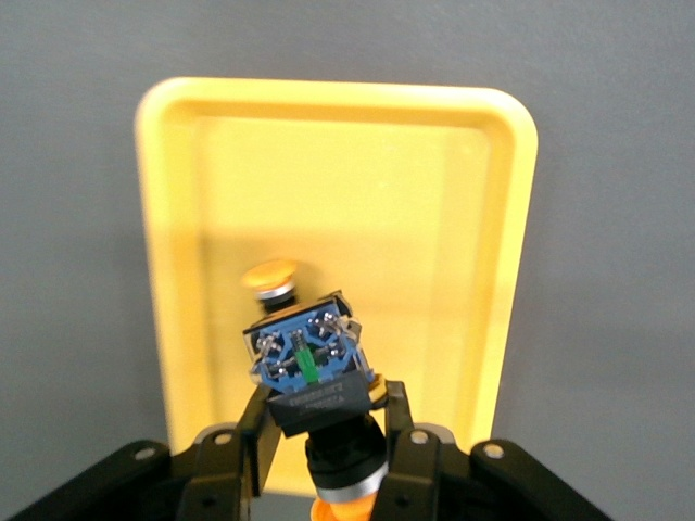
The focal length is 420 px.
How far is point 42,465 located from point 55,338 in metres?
0.152

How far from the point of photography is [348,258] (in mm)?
329

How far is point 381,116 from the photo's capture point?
0.289 meters

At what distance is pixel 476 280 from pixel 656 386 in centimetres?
17.4

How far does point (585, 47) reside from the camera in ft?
0.893

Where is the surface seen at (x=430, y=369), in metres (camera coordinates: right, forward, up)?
(0.067, 0.351, -0.090)

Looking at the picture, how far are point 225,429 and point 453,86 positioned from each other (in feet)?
0.852

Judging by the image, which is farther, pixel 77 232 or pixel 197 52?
pixel 77 232

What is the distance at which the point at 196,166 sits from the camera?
317 millimetres

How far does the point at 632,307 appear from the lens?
0.319 m

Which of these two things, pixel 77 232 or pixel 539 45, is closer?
pixel 539 45

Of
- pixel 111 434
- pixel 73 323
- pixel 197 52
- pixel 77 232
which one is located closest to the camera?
pixel 197 52

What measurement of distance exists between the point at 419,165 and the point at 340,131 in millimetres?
62

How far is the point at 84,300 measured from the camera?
366mm

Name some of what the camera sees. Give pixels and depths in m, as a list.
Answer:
- yellow button (310,376): 0.138 m

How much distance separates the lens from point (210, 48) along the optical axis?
29.6cm

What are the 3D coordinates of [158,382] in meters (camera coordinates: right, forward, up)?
(-0.177, 0.383, -0.111)

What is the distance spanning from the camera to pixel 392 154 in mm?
303
